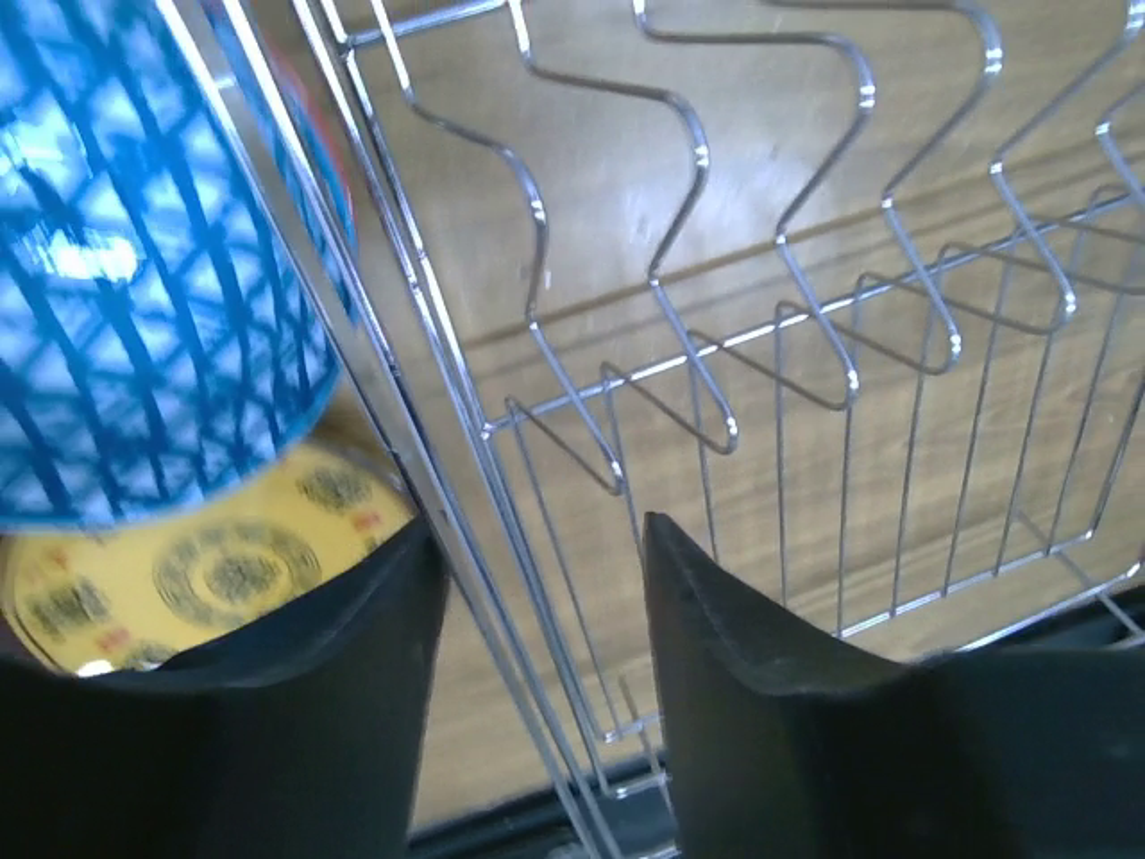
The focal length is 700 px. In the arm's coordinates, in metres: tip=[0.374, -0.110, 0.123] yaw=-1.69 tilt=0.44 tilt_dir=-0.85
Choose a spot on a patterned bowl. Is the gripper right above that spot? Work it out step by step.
Patterned bowl: at (172, 425)
Where the gripper would land: (464, 340)
Offset right in the image ≈ -0.079 m
Offset up in the image ≈ 0.010 m, after correcting for the viewing angle (in raw pixels, the point is below the landing spot)
Image right, in the arm's axes = (cos(yaw), sin(yaw)) = (cos(-1.69), sin(-1.69)) = (-0.119, -0.993)
Image up, in the arm's axes = (-sin(yaw), cos(yaw)) = (0.993, -0.119)
Move = offset right * image right + offset up * image up = -0.079 * (-0.119, -0.993) + 0.010 * (0.993, -0.119) = (0.019, 0.077) m
New position = tip + move = (0.374, -0.110) + (0.019, 0.077) = (0.393, -0.033) m
Length of the move = sqrt(0.019^2 + 0.077^2) = 0.079 m
Lined up (within 0.02 m)? 0.079 >= 0.02, so no
